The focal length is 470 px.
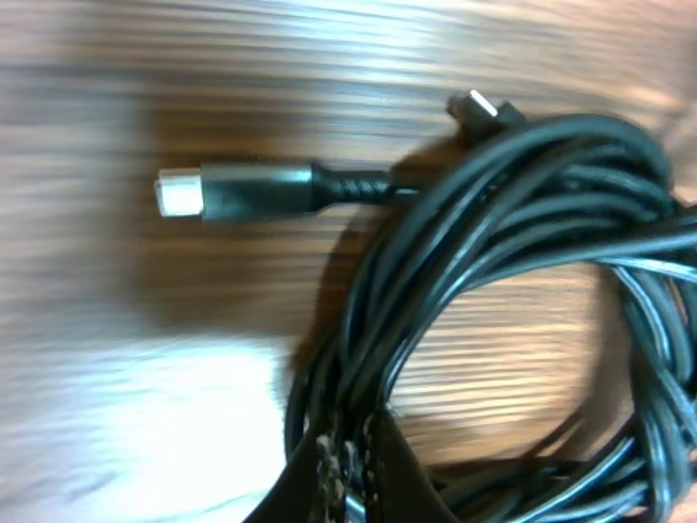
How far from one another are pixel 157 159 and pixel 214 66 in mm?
20

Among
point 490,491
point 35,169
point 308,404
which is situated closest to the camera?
point 35,169

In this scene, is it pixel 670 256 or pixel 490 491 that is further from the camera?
pixel 490 491

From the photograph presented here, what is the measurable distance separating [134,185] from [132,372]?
0.040 metres

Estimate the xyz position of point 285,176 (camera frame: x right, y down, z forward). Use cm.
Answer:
(-1.2, -1.6, 9.1)

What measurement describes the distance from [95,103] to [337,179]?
0.148ft

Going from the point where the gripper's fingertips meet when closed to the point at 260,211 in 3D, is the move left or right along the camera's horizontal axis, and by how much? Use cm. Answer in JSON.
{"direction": "left", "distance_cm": 1.9}

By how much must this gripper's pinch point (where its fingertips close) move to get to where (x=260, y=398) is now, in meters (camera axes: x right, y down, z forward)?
(-0.022, -0.002, 0.015)

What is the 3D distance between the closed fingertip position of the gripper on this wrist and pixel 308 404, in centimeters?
1.6

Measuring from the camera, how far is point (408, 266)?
9.6 centimetres

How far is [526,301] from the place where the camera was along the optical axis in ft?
0.389

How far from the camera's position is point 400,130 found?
0.097 metres

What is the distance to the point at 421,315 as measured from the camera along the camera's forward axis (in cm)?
9.5

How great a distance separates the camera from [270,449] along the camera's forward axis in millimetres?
116

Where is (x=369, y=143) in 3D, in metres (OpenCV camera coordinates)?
(0.004, -0.024, 0.097)

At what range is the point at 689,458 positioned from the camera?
0.122 meters

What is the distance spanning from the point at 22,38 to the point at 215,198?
39mm

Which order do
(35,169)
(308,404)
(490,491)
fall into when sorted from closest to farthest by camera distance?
(35,169) → (308,404) → (490,491)

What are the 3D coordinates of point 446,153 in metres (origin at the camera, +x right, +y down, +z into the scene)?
(0.021, -0.023, 0.101)

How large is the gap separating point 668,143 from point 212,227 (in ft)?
0.361

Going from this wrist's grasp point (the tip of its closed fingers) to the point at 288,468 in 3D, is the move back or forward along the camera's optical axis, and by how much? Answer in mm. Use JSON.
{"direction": "back", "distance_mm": 27}

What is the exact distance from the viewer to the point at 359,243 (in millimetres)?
103

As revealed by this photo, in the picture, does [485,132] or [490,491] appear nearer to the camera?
[485,132]

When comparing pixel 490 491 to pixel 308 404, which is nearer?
pixel 308 404

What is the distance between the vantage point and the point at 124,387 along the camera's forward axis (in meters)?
0.102

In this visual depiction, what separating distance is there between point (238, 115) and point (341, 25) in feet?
0.084

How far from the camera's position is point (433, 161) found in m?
0.101
